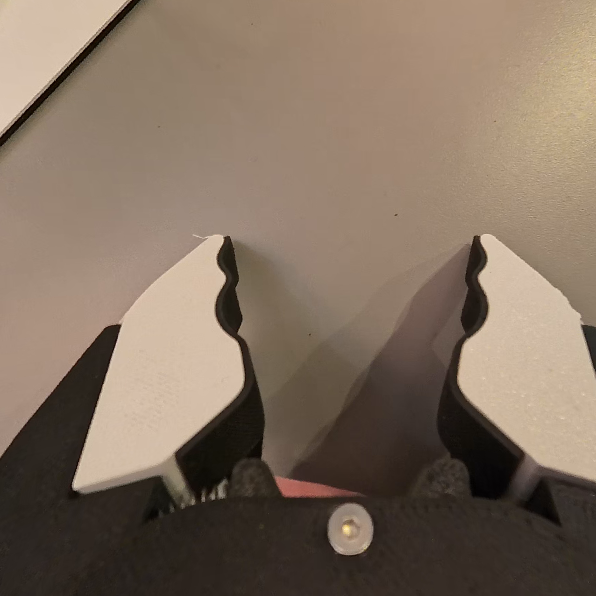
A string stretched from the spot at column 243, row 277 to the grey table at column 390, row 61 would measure eleven centimetres.
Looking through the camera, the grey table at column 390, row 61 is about fourteen centimetres away.
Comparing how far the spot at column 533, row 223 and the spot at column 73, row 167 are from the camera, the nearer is the spot at column 533, row 223.
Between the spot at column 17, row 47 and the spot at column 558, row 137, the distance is twenty-two centimetres.
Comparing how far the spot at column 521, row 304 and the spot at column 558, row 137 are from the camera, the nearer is the spot at column 521, row 304.
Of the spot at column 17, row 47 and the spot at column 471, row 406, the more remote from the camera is the spot at column 17, row 47.
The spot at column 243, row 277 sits fourteen centimetres from the camera.
